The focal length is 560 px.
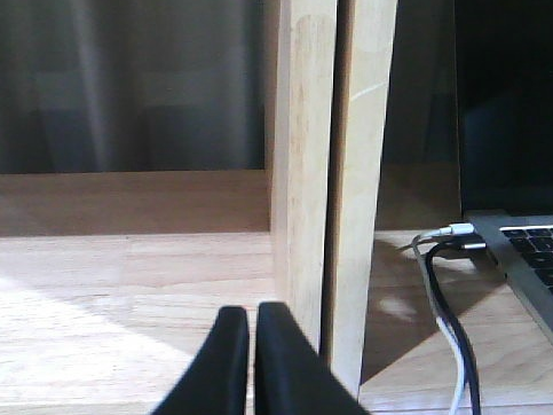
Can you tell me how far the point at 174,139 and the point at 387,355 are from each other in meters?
0.380

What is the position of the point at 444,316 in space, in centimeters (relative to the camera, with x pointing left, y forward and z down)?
(-10.2, 35.1, 6.6)

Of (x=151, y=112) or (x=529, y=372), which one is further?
(x=151, y=112)

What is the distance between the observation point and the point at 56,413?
30.4 centimetres

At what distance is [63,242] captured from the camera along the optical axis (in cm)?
44.4

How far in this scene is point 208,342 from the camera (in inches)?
3.88

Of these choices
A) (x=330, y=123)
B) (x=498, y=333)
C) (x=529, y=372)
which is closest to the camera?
(x=330, y=123)

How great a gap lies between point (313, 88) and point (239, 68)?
388 millimetres

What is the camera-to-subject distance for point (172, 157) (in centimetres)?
64.3

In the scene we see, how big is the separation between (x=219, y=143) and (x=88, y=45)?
17.1 cm

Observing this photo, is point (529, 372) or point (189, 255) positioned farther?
point (189, 255)

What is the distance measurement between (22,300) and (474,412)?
288mm

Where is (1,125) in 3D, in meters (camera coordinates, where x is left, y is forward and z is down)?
(0.296, 0.603, -0.088)

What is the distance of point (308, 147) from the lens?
24.2 centimetres

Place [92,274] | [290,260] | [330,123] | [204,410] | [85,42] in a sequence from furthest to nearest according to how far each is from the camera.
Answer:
[85,42], [92,274], [290,260], [330,123], [204,410]

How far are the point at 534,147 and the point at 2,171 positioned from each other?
0.531 meters

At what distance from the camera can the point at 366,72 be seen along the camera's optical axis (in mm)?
232

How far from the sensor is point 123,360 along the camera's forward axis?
1.080 ft

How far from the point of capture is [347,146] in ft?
0.806

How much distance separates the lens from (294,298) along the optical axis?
0.908 ft

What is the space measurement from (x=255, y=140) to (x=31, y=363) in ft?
1.218

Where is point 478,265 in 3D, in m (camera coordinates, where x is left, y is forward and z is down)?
(-0.147, 0.425, 0.042)

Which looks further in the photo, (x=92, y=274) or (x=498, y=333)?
(x=92, y=274)
